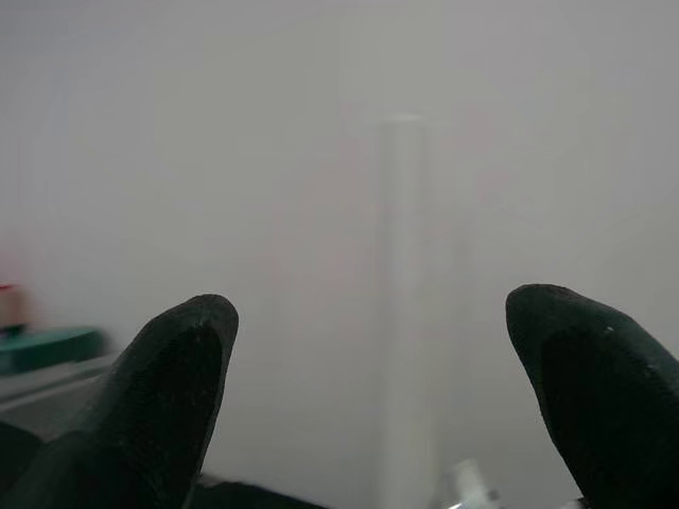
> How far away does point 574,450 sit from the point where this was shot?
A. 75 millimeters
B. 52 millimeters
A. 75 millimeters
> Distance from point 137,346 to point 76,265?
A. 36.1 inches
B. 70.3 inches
A. 36.1 inches
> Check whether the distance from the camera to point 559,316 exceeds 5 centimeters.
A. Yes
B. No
A. Yes
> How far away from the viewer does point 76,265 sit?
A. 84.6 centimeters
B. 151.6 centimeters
A. 84.6 centimeters
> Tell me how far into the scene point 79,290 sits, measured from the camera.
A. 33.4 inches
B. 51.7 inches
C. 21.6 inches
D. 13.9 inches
A. 33.4 inches
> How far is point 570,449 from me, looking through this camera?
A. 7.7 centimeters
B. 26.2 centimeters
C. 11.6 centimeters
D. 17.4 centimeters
A. 7.7 centimeters
